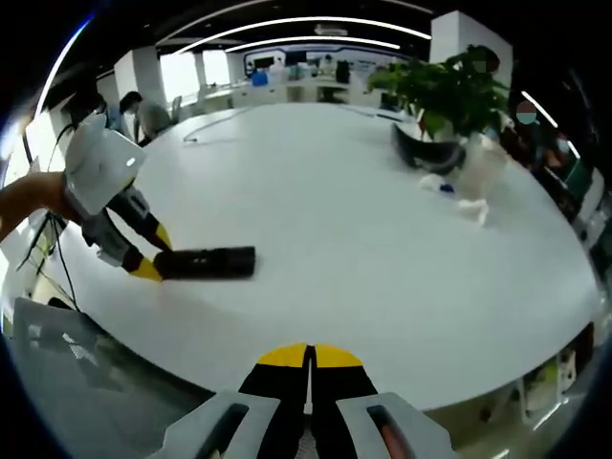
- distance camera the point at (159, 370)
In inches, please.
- 5.6in
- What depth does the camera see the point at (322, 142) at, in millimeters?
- 467mm
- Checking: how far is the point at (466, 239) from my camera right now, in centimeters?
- 24.8cm
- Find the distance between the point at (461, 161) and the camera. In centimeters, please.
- 31.4cm
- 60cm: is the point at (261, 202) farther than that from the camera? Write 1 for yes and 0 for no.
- 0
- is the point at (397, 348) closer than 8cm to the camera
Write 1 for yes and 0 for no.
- 0
